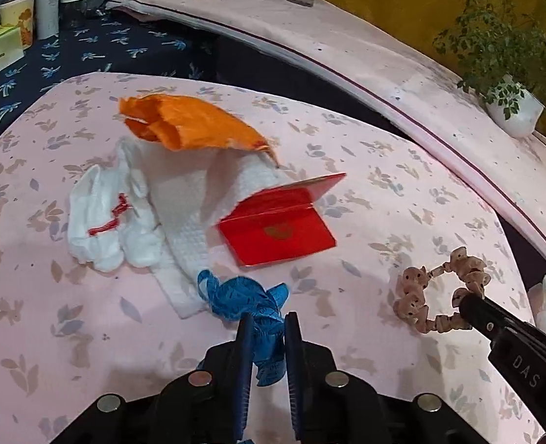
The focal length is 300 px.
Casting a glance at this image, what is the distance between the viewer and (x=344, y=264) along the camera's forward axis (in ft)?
0.761

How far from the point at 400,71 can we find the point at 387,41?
345 mm

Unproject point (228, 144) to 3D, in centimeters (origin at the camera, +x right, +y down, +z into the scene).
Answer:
(-2.2, -4.0, 14.9)

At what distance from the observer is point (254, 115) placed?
1.082ft

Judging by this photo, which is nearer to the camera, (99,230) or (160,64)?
(99,230)

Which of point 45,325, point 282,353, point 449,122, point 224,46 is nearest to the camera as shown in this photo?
point 282,353

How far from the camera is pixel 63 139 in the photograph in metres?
0.253

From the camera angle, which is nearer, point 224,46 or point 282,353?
point 282,353

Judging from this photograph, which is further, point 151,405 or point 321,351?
point 321,351

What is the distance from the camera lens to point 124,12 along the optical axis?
0.577m

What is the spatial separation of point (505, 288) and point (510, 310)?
29mm

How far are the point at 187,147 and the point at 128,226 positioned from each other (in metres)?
0.093

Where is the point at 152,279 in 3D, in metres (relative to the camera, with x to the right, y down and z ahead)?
(-0.079, 0.037, 0.184)

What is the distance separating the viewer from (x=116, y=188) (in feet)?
0.622

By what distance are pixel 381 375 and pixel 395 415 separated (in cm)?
14.1

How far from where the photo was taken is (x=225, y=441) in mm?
53

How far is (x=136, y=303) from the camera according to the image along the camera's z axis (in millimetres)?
172

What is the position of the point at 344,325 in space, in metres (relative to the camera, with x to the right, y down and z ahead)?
(0.051, 0.071, 0.198)

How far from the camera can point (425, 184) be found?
341 mm

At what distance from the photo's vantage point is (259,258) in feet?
0.695

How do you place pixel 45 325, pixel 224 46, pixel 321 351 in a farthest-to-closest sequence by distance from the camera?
pixel 224 46
pixel 45 325
pixel 321 351

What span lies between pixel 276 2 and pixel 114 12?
0.473 meters

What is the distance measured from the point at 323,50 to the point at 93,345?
0.495 m
